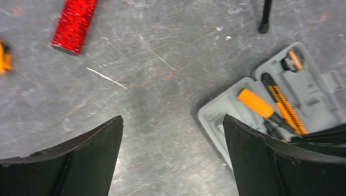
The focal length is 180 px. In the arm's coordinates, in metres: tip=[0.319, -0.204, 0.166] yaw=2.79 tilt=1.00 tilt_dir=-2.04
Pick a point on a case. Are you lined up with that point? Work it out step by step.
Case: at (314, 87)
Spot straight below the gripper: (157, 119)
Offset right in the picture ≈ 0.310 m
Offset up in the picture ≈ 0.064 m
Picture right, in the arm's axes = (cos(yaw), sin(yaw)) = (cos(2.79), sin(2.79)) = (-0.939, 0.344)
Picture up, in the arm's axes = (-sin(yaw), cos(yaw)) = (-0.344, -0.939)
Move = offset right × picture right + offset up × picture up = 0.310 × (-0.939, 0.344) + 0.064 × (-0.344, -0.939) = (-0.313, 0.047) m
Goal = tip + move = (0.319, -0.204) + (-0.313, 0.047) = (0.006, -0.157) m
Distance to move = √((-0.313)² + 0.047²) = 0.317 m
Lined up (within 0.02 m)? 0.317 ≥ 0.02, so no
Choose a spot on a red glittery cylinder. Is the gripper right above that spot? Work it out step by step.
Red glittery cylinder: at (74, 22)
Spot straight below the gripper: (157, 119)
Offset right in the picture ≈ -0.126 m
Offset up in the picture ≈ 0.140 m
Picture right, in the arm's axes = (cos(yaw), sin(yaw)) = (cos(2.79), sin(2.79)) = (-0.939, 0.344)
Picture up, in the arm's axes = (-sin(yaw), cos(yaw)) = (-0.344, -0.939)
Move = offset right × picture right + offset up × picture up = -0.126 × (-0.939, 0.344) + 0.140 × (-0.344, -0.939) = (0.070, -0.175) m
Goal = tip + move = (0.319, -0.204) + (0.070, -0.175) = (0.389, -0.379) m
Distance to move = √(0.070² + (-0.175)²) = 0.188 m
Lined up (within 0.02 m)? 0.188 ≥ 0.02, so no
